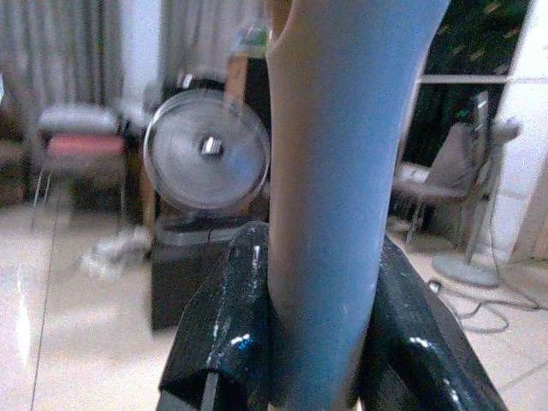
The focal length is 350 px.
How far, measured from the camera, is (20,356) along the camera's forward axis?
91.4cm

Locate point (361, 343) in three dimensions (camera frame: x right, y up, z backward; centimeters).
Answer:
(1.6, -2.6, -6.4)

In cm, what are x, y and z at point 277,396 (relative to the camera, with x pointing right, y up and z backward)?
(0.0, -3.7, -6.8)

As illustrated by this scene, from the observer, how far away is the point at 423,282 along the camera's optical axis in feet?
0.223

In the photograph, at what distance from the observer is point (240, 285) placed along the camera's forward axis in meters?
0.063

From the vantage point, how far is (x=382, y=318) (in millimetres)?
61

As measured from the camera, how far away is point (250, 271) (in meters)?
0.066

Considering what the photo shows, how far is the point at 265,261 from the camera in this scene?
2.73 inches

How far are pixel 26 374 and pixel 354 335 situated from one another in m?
1.112

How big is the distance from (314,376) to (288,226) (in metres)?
0.029

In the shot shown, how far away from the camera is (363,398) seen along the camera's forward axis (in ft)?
0.220

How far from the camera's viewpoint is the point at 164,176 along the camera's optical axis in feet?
3.373

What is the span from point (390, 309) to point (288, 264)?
0.020m

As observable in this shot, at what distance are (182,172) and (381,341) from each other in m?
1.042

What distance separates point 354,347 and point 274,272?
2.0 cm

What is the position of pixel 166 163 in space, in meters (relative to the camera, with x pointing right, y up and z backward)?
(-0.326, 0.125, -1.031)

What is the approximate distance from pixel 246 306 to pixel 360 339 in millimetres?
22

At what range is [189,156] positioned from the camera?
1057 millimetres
